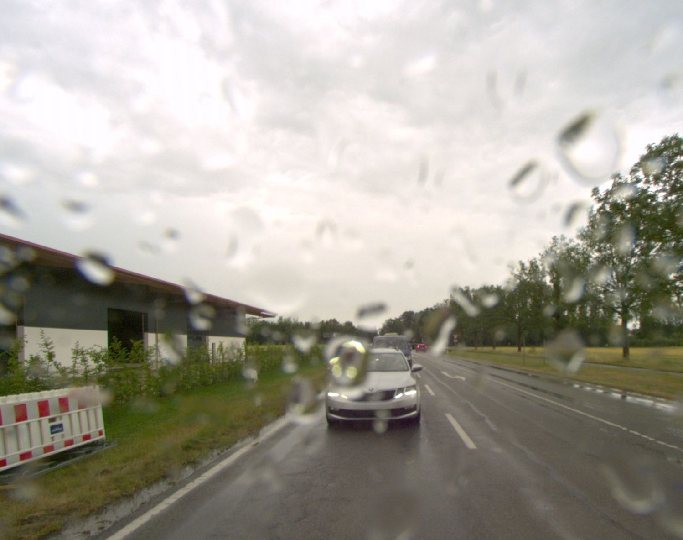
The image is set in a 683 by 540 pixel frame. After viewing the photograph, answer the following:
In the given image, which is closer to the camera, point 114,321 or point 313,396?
point 313,396

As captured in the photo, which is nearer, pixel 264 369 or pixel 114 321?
pixel 264 369

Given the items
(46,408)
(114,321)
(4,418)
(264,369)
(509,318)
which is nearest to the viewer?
(4,418)

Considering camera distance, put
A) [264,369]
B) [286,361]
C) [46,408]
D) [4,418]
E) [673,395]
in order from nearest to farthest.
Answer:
1. [4,418]
2. [46,408]
3. [673,395]
4. [264,369]
5. [286,361]

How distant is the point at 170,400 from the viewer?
13563 mm

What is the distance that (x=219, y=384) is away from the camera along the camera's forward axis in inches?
716

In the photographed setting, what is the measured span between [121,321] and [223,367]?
63.0 meters

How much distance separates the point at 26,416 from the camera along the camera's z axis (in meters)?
6.39

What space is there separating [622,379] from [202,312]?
161 ft

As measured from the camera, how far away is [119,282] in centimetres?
3928

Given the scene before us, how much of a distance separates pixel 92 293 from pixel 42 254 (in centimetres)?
803

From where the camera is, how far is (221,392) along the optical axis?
52.8 ft

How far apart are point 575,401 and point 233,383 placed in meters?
14.5

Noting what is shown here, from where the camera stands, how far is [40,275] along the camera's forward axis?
31.2 meters

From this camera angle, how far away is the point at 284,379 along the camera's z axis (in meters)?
22.7

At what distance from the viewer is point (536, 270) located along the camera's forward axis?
4298 cm

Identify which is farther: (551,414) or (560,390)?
(560,390)

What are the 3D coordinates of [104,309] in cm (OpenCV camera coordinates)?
(-1938, 361, 3698)

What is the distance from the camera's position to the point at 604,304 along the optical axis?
96.1ft

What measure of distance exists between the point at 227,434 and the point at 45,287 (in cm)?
3029

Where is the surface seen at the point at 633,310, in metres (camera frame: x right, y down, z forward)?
(20.61, 2.66, 27.11)

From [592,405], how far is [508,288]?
5022 cm

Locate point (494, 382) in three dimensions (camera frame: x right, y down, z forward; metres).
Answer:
(4.97, 3.58, 12.48)
